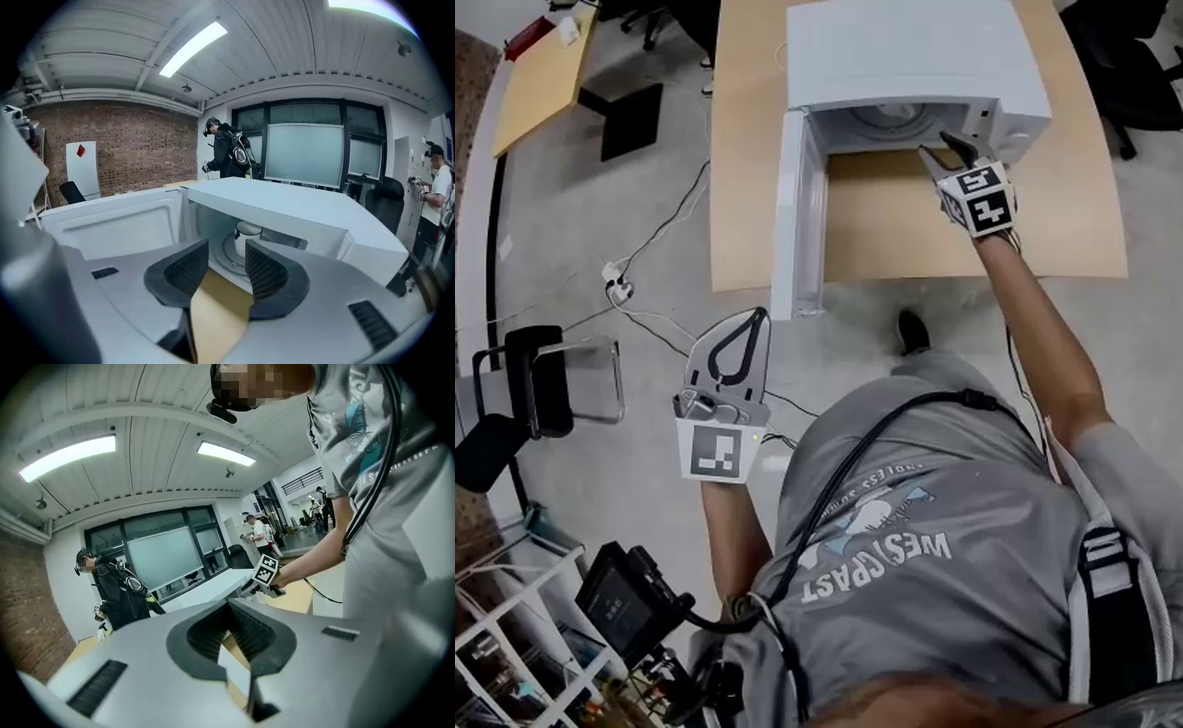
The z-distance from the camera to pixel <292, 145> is 205 centimetres.
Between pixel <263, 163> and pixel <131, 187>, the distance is 316 centimetres.
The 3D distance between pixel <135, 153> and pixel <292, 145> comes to 348 centimetres.
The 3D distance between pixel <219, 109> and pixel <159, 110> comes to 157 centimetres.
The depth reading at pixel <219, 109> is 257 centimetres.
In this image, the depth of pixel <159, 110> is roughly 214 centimetres.
